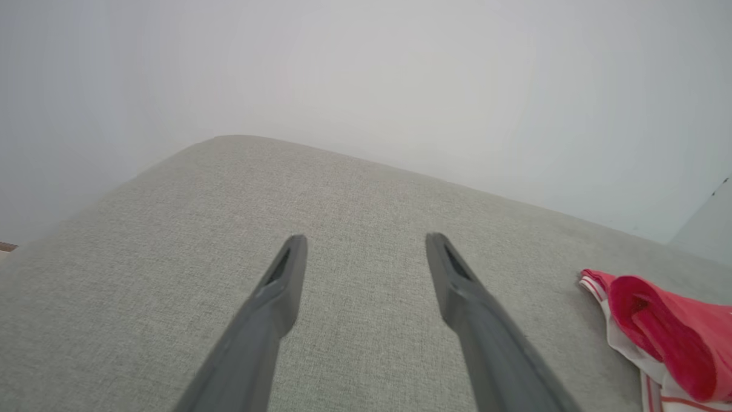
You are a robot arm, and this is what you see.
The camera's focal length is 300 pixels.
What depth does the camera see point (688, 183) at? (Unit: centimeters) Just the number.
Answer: 65.2
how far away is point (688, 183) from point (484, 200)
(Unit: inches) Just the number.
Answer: 25.9
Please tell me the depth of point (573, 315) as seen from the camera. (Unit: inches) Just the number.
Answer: 10.1
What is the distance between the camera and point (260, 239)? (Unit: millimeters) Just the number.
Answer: 273
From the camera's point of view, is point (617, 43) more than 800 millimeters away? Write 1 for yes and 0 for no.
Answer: 0
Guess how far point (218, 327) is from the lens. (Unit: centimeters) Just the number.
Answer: 20.2
